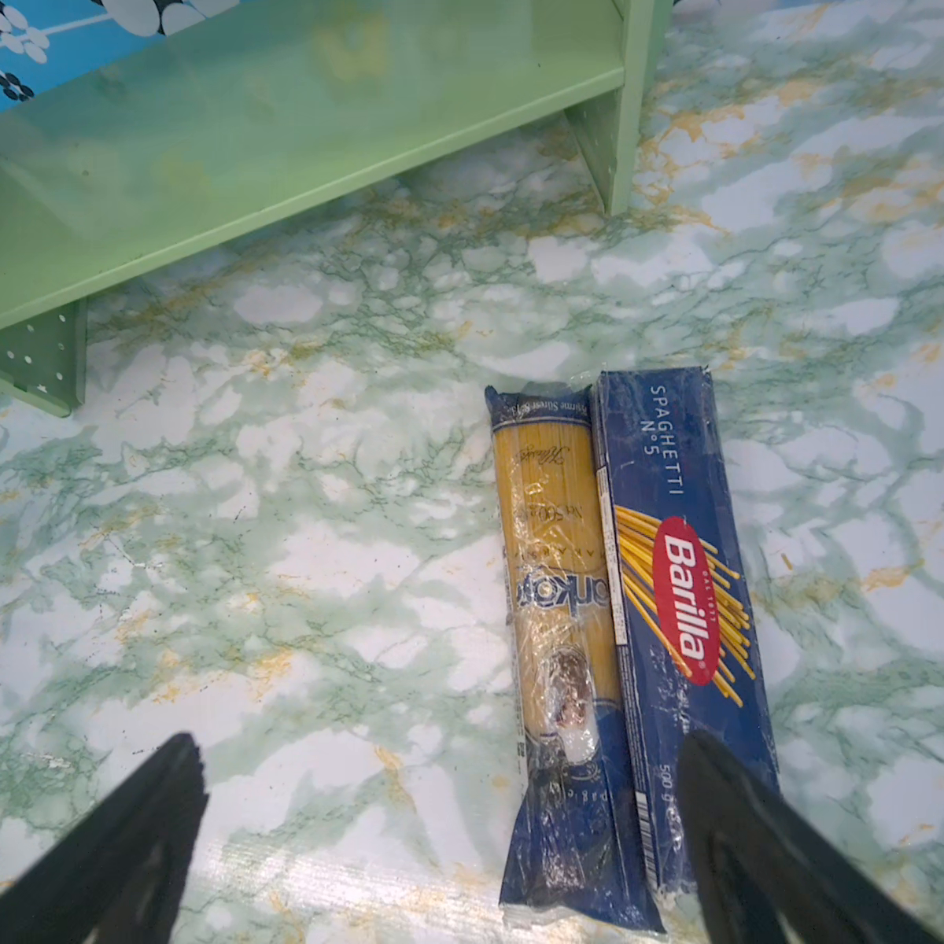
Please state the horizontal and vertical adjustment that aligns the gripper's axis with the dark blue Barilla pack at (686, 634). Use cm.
13.8 right, then 11.4 down
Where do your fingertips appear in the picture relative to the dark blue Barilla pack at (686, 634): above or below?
below
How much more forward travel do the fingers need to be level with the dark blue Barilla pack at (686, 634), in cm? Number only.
15.2
